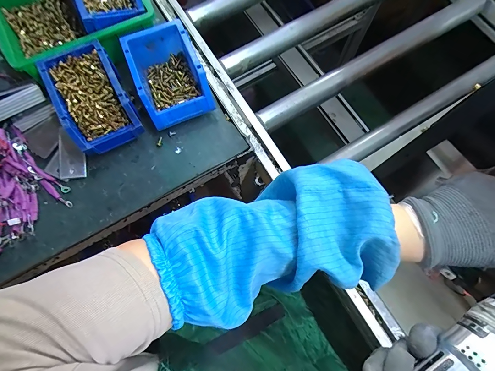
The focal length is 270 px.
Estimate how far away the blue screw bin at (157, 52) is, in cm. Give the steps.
Edge pixels: (151, 27), (183, 121)
Physical size: about 17.6 cm
Size in pixels = sqrt((183 - 151)^2 + (121 - 27)^2) = 99 px
Distance from the camera = focal length * physical size / size in pixels = 270 * 17.6 / 99 = 48.0 cm
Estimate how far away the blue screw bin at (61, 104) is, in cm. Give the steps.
Edge pixels: (66, 52), (113, 149)
Physical size: about 18.2 cm
Size in pixels = sqrt((113 - 66)^2 + (149 - 52)^2) = 108 px
Distance from the camera = focal length * physical size / size in pixels = 270 * 18.2 / 108 = 45.5 cm
